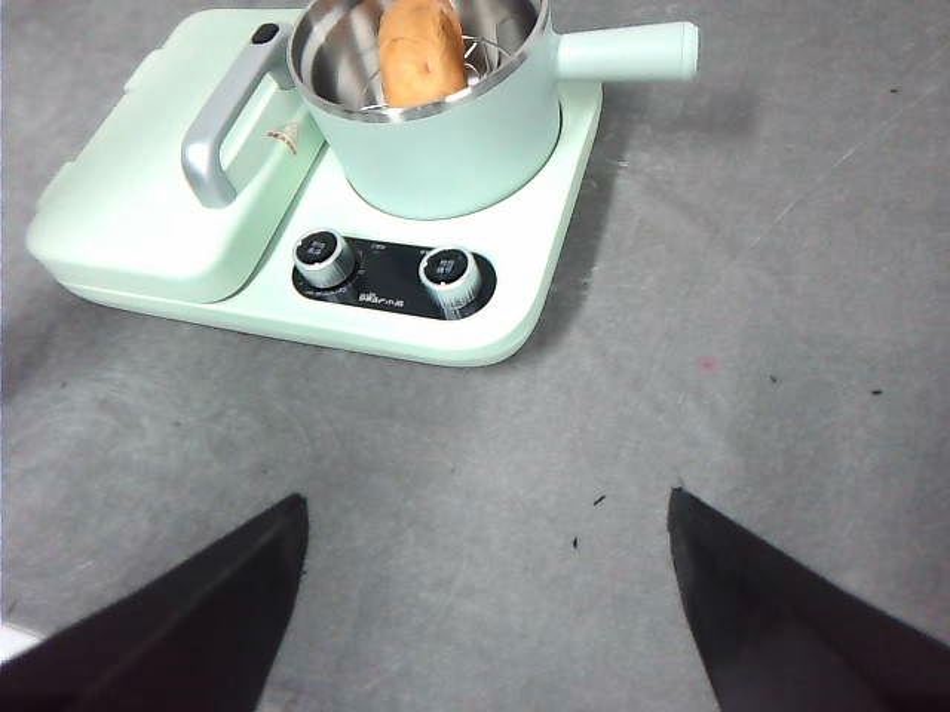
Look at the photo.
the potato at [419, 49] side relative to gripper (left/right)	left
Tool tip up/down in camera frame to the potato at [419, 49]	up
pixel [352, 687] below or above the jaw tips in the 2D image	below
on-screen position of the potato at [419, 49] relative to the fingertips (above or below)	above
